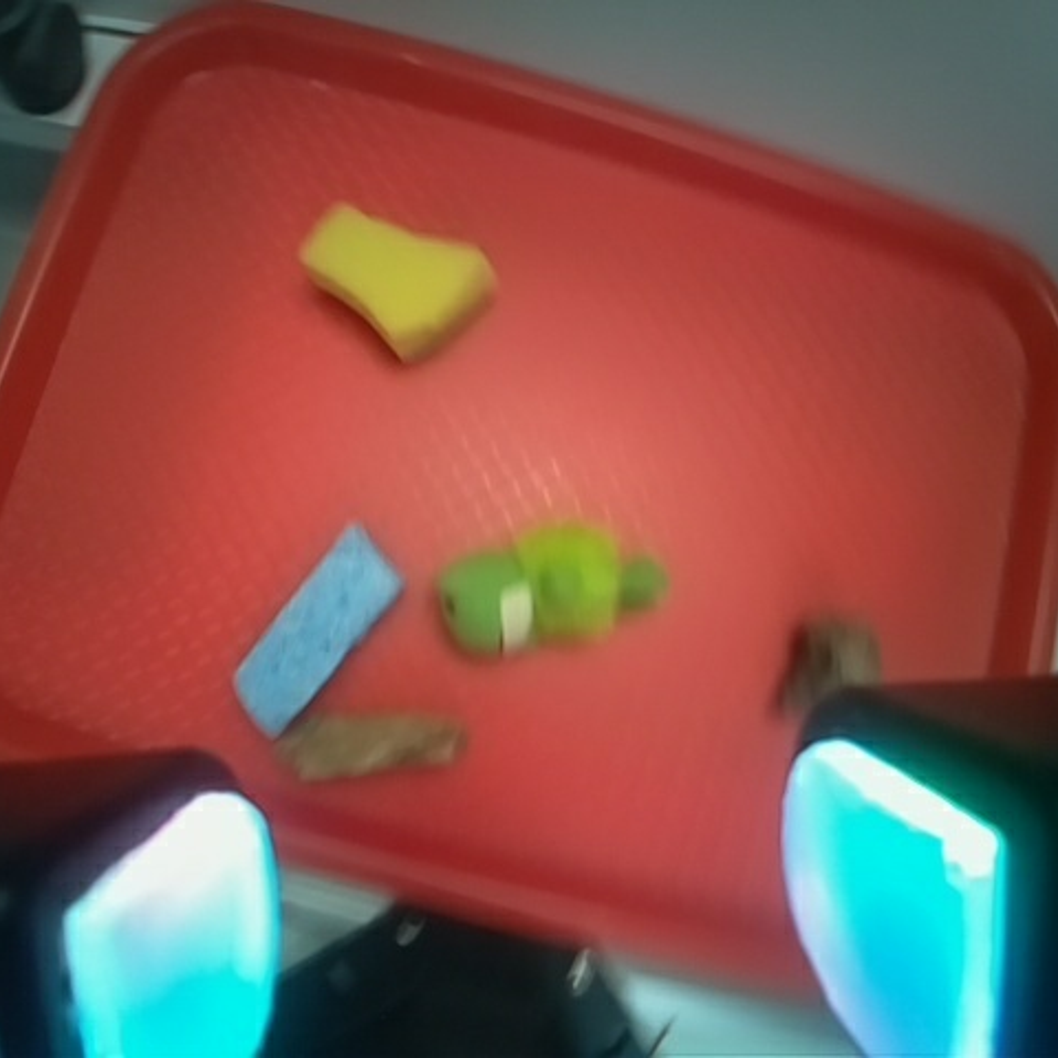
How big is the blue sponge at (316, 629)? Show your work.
True size ≈ 6.4 cm
Edges: (250, 710), (379, 554)
Size in pixels = √((379 − 250)² + (710 − 554)²) = 202 px
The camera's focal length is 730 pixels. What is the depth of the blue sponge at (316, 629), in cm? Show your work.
Distance = focal length × true size / size in pixels = 730 × 6.4 / 202 = 23.1 cm
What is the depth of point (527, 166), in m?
0.275
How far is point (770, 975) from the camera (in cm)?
24.1
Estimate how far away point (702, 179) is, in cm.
27.7
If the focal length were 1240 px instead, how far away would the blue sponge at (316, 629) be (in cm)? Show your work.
Distance = focal length × true size / size in pixels = 1240 × 6.4 / 202 = 39.3 cm
